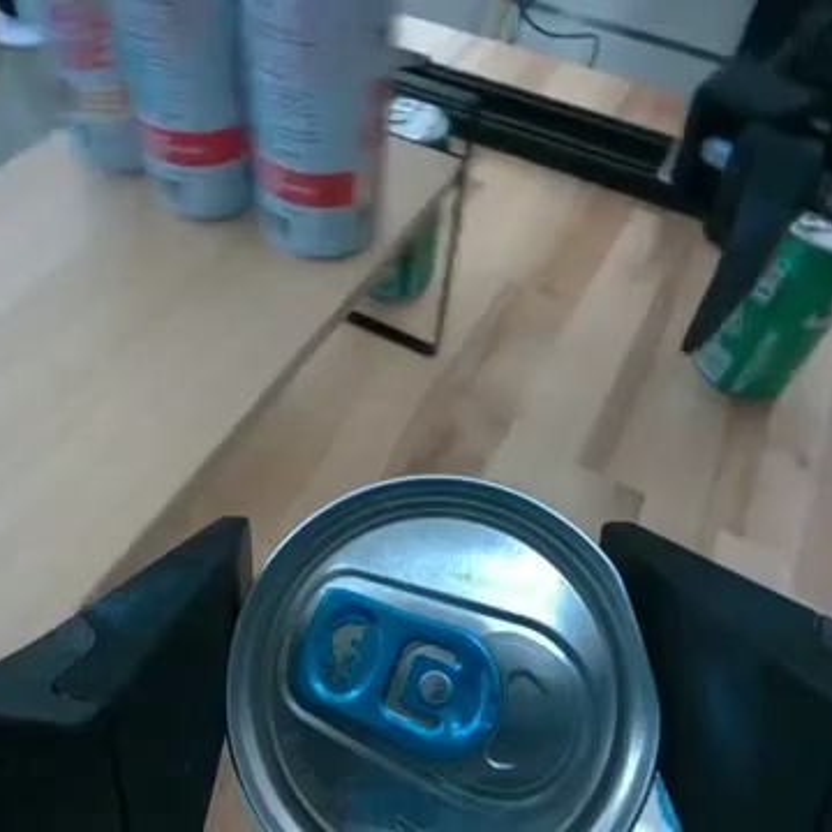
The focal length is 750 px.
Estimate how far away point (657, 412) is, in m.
0.480
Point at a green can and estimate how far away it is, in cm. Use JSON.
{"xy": [749, 359], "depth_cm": 45.9}
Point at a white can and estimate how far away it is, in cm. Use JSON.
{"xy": [317, 49], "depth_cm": 26.3}
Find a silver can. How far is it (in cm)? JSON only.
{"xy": [447, 706], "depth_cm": 8.6}
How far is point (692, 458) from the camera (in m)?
0.459
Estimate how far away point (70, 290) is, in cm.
32.3
